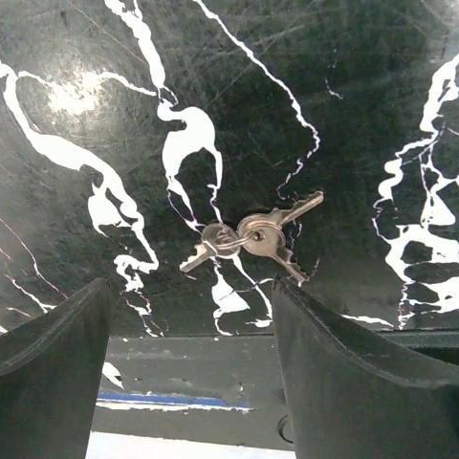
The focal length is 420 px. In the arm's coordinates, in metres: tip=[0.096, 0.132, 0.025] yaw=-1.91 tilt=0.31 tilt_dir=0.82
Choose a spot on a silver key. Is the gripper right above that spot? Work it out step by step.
Silver key: pixel (220, 234)
Spot straight below the gripper: (201, 258)
Error right in the image ~ 0.007 m
Error up in the image ~ 0.014 m
Image right, in the arm's axes = (cos(yaw), sin(yaw)) = (cos(-1.91), sin(-1.91)) = (-0.333, -0.943)
Image up, in the arm's axes = (-sin(yaw), cos(yaw)) = (0.943, -0.333)
Move = error right * image right + error up * image up = 0.007 * (-0.333, -0.943) + 0.014 * (0.943, -0.333) = (0.011, -0.011) m
New position = tip + move = (0.096, 0.132) + (0.011, -0.011) = (0.107, 0.121) m
Length of the move = sqrt(0.011**2 + (-0.011)**2) = 0.016 m
Lined up (within 0.02 m)? 0.016 < 0.02, so yes
